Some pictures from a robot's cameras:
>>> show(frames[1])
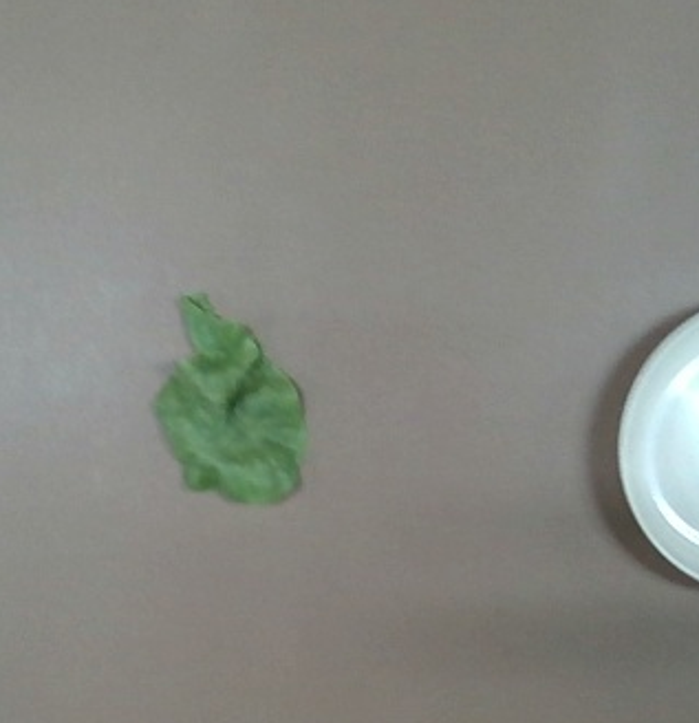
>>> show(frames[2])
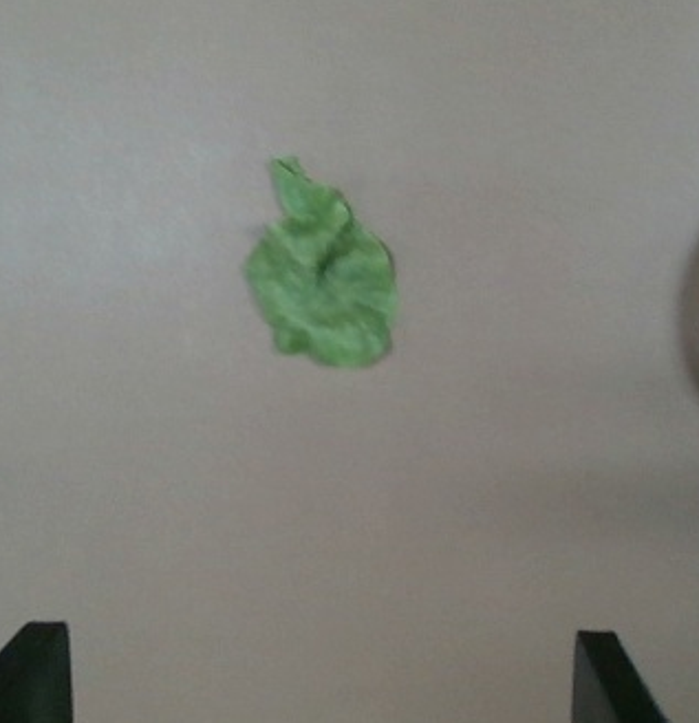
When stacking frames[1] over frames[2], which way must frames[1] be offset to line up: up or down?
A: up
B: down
A
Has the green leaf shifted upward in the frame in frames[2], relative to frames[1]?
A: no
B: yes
B
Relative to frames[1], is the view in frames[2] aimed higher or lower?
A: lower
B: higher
A
